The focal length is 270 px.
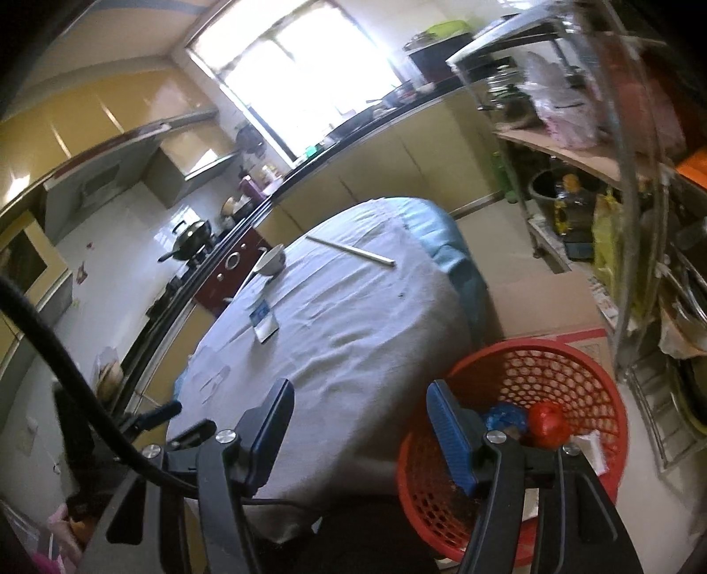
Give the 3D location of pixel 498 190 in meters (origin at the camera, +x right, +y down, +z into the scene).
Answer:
(0.852, -0.736, 1.370)

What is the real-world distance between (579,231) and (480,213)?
97.9cm

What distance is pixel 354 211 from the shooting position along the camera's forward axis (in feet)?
2.53

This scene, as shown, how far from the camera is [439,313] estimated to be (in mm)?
295

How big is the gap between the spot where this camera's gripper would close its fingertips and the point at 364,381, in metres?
0.17

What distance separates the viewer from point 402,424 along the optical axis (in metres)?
0.27

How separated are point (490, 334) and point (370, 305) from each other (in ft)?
0.76

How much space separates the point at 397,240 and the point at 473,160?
1.24m

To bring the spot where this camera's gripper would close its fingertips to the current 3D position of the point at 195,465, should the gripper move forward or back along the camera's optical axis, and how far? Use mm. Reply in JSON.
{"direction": "back", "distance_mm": 63}

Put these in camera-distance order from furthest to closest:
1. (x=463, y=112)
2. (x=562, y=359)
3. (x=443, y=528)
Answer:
(x=463, y=112) → (x=562, y=359) → (x=443, y=528)

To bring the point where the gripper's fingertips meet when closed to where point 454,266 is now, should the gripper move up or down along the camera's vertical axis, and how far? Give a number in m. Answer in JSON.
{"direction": "up", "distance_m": 0.095}

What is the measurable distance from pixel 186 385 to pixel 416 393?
0.72m

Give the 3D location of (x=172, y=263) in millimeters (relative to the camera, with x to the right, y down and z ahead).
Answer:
(-1163, -302, 1399)

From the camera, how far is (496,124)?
26.56 inches

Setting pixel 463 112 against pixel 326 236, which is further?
pixel 463 112

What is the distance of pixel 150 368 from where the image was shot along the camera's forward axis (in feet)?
2.20

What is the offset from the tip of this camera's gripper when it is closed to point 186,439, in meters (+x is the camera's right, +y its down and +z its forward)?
(-0.147, 0.072, 0.050)

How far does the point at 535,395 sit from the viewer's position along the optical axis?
287 millimetres

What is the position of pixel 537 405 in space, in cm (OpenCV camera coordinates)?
(21.8, 11.4, 26.3)

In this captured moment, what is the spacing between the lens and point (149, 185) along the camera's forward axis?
1.30 metres

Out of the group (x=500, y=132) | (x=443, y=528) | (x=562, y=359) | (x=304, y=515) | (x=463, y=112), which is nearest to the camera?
(x=443, y=528)

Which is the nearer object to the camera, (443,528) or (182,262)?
(443,528)

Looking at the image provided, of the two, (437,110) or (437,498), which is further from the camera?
(437,110)

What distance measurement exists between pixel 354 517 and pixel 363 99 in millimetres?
2068

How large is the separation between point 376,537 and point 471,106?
5.563 feet

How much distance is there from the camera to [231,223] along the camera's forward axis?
1.80 metres

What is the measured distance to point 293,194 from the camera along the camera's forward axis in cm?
156.3
